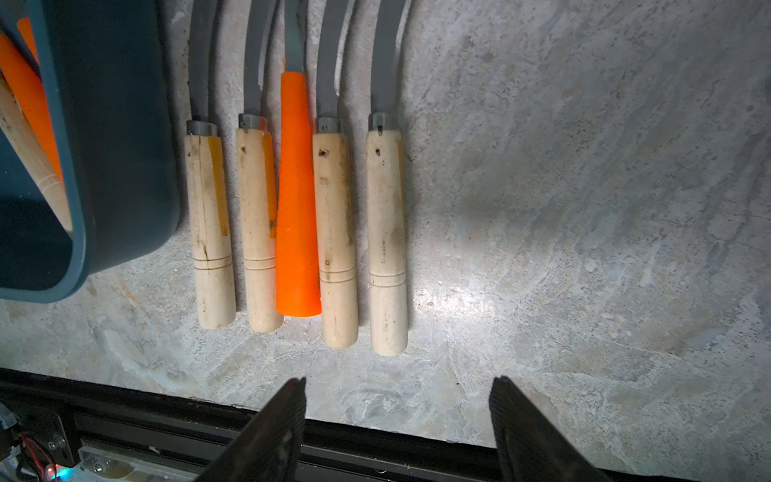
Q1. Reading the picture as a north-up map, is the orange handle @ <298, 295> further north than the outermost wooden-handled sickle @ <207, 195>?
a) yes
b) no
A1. b

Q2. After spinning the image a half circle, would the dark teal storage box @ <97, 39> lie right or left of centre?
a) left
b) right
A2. b

